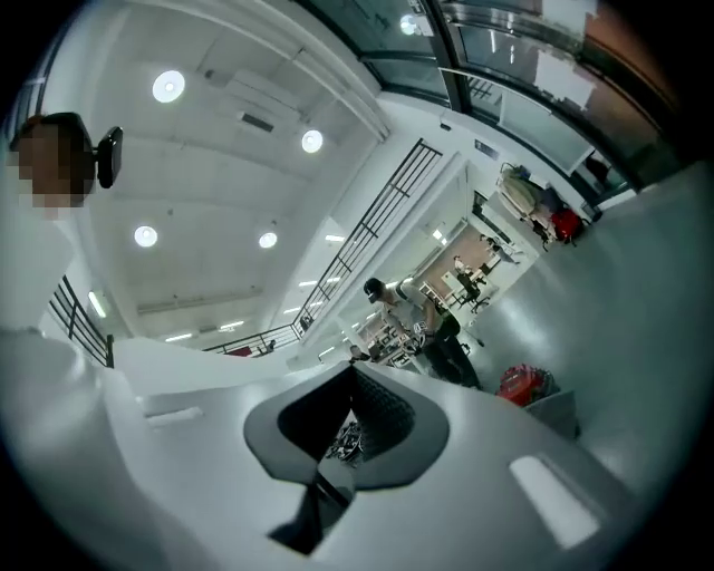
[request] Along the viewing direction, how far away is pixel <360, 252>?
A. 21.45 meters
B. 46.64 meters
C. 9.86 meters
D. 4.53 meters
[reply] D.
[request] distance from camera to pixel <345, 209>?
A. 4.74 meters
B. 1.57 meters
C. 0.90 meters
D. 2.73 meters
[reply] A.
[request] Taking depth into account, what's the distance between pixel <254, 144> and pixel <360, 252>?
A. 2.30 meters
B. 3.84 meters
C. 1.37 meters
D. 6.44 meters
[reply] B.
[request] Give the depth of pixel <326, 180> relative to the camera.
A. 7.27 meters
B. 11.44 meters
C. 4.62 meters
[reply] C.
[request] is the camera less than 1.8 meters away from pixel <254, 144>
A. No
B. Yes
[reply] A.
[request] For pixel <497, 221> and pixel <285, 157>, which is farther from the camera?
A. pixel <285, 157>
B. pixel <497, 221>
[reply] A.
